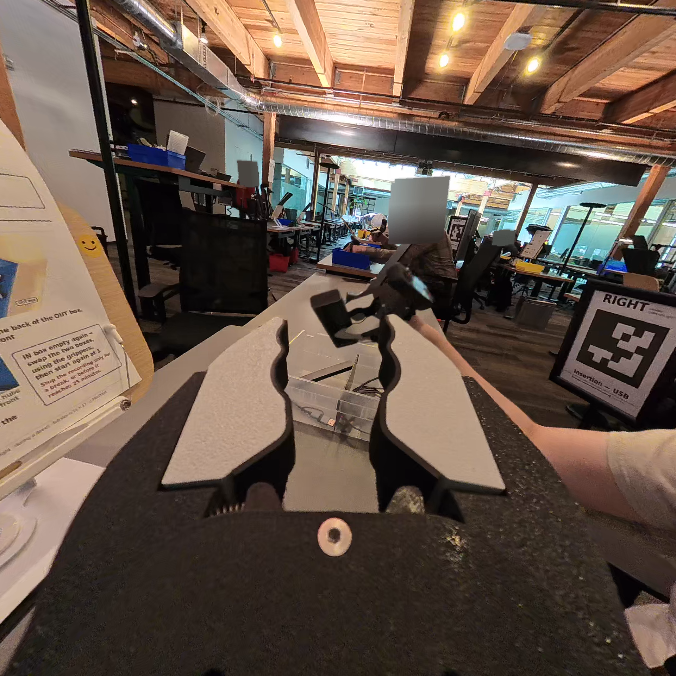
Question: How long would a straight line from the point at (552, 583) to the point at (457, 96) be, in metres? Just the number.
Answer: 6.792

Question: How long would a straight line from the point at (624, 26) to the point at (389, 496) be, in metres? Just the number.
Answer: 5.583

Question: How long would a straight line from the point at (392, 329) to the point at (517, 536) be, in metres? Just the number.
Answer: 0.076

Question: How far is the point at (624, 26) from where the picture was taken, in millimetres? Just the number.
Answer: 3170

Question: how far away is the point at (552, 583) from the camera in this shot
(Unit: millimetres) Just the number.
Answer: 47

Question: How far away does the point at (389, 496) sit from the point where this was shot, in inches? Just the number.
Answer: 16.2

